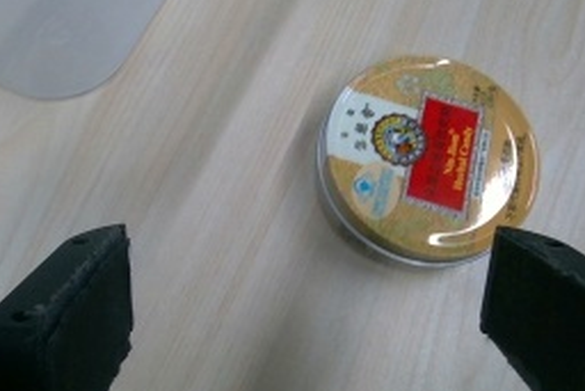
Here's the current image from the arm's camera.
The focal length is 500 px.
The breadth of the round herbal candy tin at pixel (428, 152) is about 70 mm.
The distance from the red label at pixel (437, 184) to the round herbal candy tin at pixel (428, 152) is 11 mm.
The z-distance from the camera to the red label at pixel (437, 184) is 154 mm.
